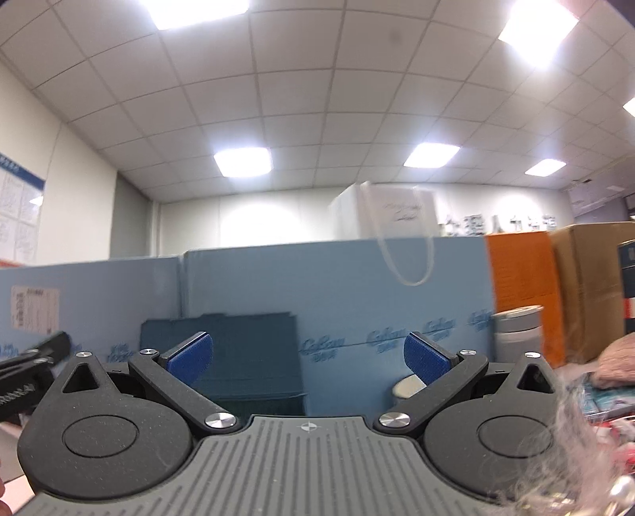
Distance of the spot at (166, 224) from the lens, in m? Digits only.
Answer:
4.096
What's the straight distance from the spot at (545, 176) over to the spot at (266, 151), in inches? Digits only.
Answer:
184.4
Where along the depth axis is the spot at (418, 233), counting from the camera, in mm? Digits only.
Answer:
436
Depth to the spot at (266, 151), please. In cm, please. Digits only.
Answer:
317.1
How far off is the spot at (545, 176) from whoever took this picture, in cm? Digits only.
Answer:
377.0
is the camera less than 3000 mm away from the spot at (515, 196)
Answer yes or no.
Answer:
no
